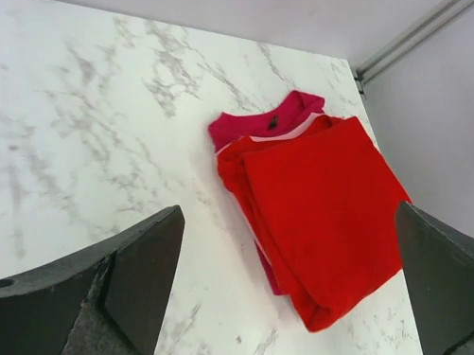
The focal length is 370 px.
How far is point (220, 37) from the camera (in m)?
0.520
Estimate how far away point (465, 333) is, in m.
0.089
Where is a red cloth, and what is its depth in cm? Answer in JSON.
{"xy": [319, 195], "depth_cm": 42.3}
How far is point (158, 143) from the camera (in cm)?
40.4
